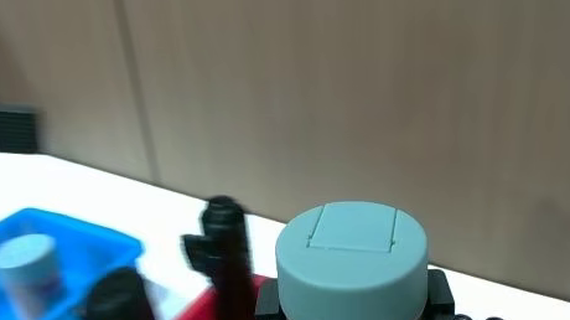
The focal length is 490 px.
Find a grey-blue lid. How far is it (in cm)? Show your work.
Pixel: (351, 257)
Endpoints: (278, 272), (425, 272)
Size in pixels = 425 - 278 = 147 px
Actual size ≈ 4.1 cm
Depth = focal length × actual size / size in pixels = 490 × 4.1 / 147 = 13.7 cm
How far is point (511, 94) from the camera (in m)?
0.437
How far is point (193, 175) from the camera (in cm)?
67.4
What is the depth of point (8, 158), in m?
0.809
